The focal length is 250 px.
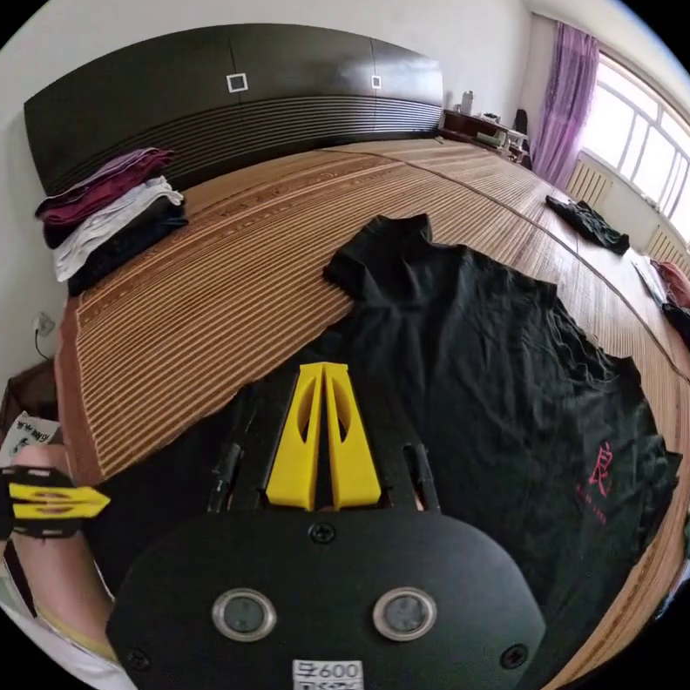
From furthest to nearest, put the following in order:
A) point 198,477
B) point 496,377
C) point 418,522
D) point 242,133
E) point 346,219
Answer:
point 242,133 > point 346,219 > point 496,377 > point 198,477 > point 418,522

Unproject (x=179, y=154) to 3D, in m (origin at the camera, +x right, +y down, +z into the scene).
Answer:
(-0.641, -0.750, 0.649)

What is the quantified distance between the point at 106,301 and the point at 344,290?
49.0 centimetres

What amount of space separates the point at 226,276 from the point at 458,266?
0.434 meters

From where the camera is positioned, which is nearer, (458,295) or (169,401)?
(169,401)

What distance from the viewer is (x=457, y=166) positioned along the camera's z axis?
86.3 centimetres

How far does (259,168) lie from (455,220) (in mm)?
771

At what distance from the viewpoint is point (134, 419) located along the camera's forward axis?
24.9cm

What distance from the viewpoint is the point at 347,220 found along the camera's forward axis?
0.509 meters

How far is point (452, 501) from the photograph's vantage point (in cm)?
22.8

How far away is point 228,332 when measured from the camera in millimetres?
334

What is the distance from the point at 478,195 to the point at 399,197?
31.9 cm

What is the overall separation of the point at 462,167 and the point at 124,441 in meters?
1.397

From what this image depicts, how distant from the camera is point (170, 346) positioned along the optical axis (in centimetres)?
31.3

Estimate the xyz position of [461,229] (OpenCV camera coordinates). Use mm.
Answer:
(286, -275, 525)

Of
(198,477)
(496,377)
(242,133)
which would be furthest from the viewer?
(242,133)

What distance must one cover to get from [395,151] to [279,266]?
0.997 m

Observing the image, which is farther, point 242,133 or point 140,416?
point 242,133

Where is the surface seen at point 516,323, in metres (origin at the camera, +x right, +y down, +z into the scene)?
(0.296, -0.034, 0.370)

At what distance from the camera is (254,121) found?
0.750 meters

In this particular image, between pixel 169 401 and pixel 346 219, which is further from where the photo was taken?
pixel 346 219

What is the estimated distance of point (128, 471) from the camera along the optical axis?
0.686ft

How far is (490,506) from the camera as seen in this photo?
0.729 ft
